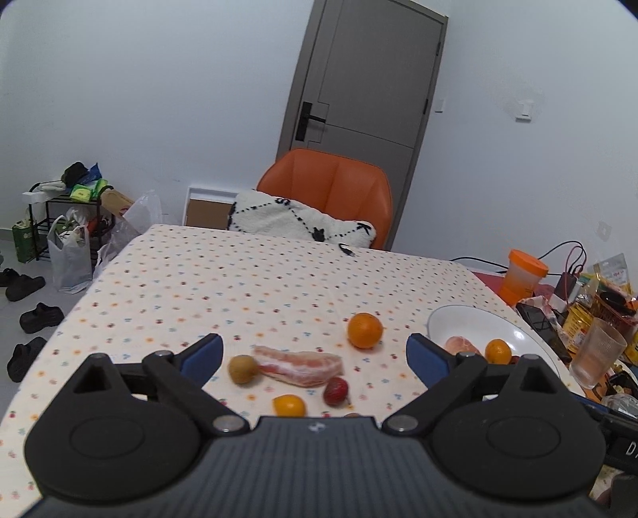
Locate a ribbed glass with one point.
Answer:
(596, 353)

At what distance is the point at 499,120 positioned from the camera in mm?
1058

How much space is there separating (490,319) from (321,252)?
327 mm

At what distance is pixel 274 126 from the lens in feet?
5.12

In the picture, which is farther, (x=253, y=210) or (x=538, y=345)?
(x=253, y=210)

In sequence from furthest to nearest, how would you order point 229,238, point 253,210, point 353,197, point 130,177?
1. point 130,177
2. point 353,197
3. point 253,210
4. point 229,238

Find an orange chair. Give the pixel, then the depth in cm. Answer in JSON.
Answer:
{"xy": [331, 191], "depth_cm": 103.4}

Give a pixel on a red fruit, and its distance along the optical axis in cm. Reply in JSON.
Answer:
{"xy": [336, 391], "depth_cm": 23.7}

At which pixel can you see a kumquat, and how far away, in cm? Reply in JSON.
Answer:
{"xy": [288, 405], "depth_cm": 21.4}

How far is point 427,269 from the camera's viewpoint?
1.966ft

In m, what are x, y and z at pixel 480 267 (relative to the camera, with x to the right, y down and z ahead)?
(0.737, 0.008, 1.189)

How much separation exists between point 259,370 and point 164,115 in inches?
66.63

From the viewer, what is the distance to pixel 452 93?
1397 mm

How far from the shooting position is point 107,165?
1414 mm

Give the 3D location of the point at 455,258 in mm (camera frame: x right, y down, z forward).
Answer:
(694, -41, 1375)

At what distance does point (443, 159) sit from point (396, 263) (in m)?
1.22

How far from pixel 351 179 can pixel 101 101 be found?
159.1 cm

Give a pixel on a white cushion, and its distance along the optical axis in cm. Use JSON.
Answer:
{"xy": [295, 219], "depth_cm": 91.8}

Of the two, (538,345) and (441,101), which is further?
(441,101)

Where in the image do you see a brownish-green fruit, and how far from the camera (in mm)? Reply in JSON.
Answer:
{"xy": [243, 369], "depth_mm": 238}

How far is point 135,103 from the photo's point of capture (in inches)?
51.16

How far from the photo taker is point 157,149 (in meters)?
1.46

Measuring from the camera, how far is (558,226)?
793mm
